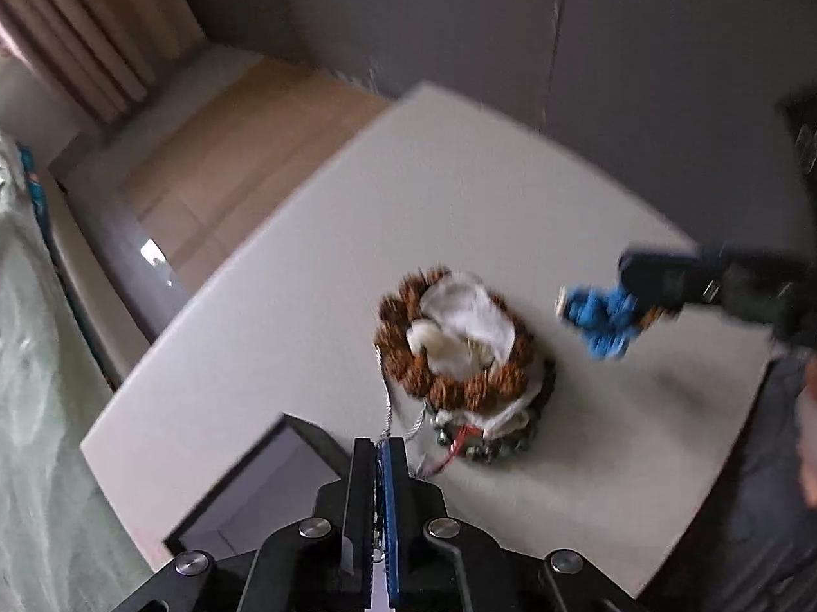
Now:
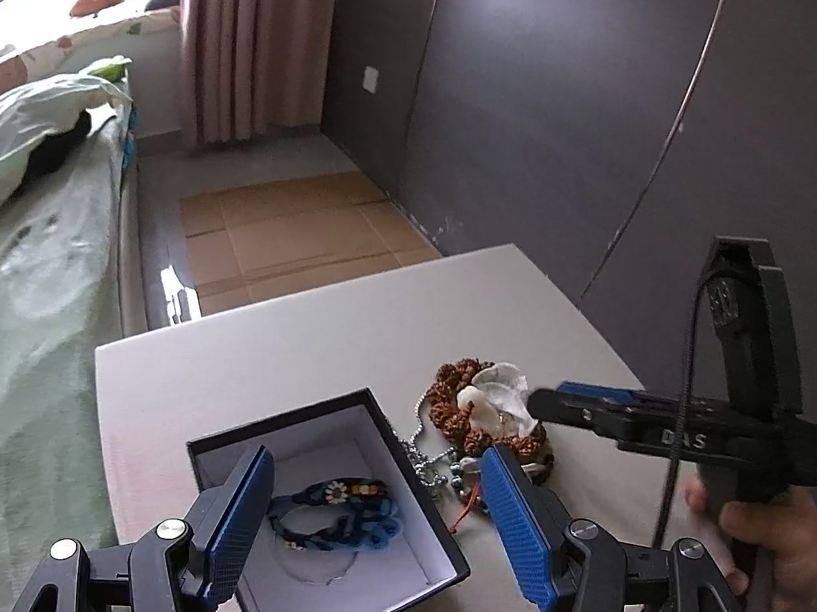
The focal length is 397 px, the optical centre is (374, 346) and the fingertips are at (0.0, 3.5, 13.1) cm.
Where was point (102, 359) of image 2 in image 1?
[89, 453]
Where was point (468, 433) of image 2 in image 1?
[431, 388]
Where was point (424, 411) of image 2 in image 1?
[383, 363]
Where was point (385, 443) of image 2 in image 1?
[323, 458]
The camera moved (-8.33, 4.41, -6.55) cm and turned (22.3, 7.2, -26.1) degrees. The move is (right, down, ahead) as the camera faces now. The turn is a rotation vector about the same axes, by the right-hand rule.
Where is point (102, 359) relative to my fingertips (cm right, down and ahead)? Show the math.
Match in image 1: (89, 453)
Lens distortion: too large to triangulate
Depth by eye ≈ 25.5 cm
Right of the camera ≈ -21.1 cm
Down from the camera ≈ 1.0 cm
Offset = (right, down, depth) − fingertips = (-21.1, 1.0, 25.5) − (0.0, 3.5, 13.1) = (-21.1, -2.5, 12.4) cm
If I closed now, would that point be between the fingertips? no
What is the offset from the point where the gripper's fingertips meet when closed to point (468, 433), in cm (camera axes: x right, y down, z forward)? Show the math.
Match in image 1: (431, 388)
Lens distortion: small
Without the rotation = (431, 388) rotated by (-22.3, -7.2, 26.1) degrees = (321, 566)
Parallax in x = 321 − 468 = -147 px
Pixels from centre = 321 − 374 = -53 px
Depth = (focal length × move right − pixels from centre × move ahead) ÷ parallax = (397 × (-8.33) − (-53) × (-6.55)) ÷ (-147) = (-3307.01 − 347.15) ÷ (-147) = -3654.16 ÷ (-147) = 24.9 cm
Right of the camera ≈ 6.1 cm
Down from the camera ≈ 5.6 cm
Offset = (right, down, depth) − fingertips = (6.1, 5.6, 24.9) − (0.0, 3.5, 13.1) = (6.1, 2.1, 11.8) cm
If I closed now, would that point be between the fingertips? no
